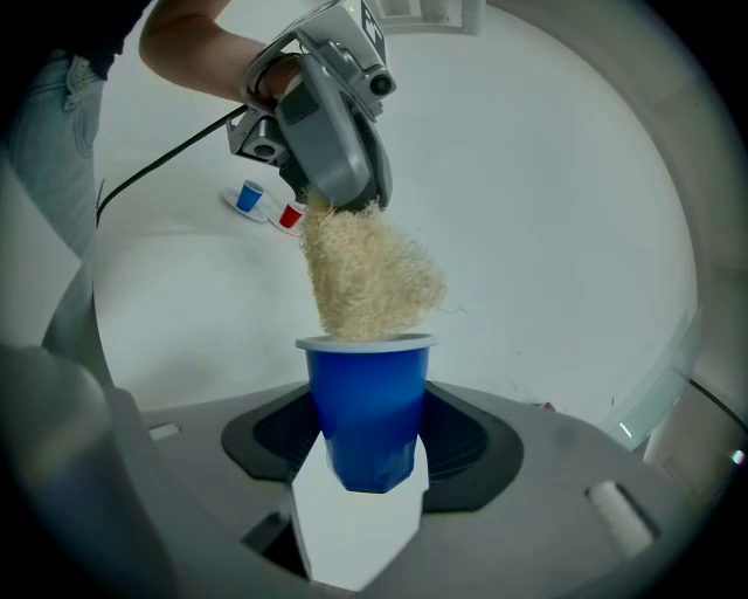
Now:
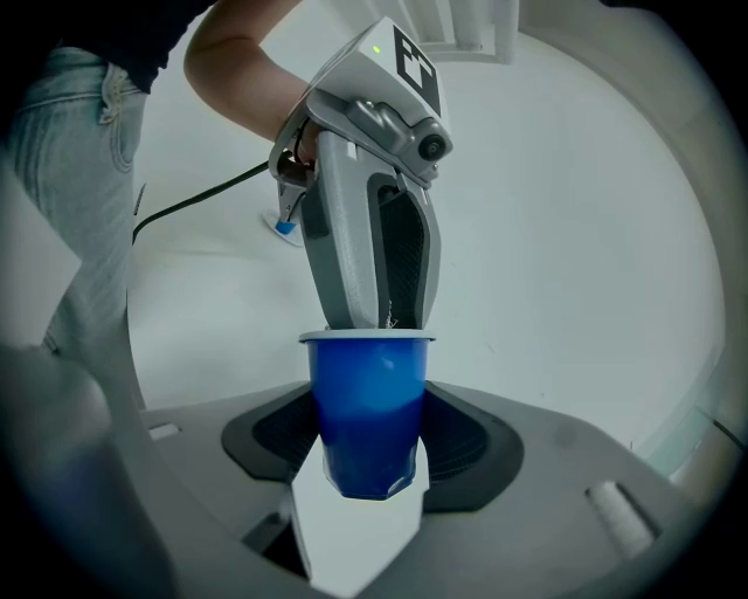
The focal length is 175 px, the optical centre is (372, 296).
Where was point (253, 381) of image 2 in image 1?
[221, 355]
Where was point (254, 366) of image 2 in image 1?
[222, 340]
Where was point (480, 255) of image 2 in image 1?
[448, 219]
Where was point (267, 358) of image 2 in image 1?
[235, 331]
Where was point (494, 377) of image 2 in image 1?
[471, 339]
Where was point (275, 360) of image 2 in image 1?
[243, 333]
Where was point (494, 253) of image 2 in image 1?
[462, 216]
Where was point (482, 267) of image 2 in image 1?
[450, 231]
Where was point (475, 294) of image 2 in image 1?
[445, 258]
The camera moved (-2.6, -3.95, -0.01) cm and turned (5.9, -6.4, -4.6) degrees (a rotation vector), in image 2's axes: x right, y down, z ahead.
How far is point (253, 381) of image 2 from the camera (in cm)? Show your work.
Match in image 1: (221, 355)
Lens distortion: too large to triangulate
Estimated depth ~ 23.2 cm
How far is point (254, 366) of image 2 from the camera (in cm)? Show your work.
Match in image 1: (222, 340)
Lens distortion: too large to triangulate
Estimated depth ~ 24.8 cm
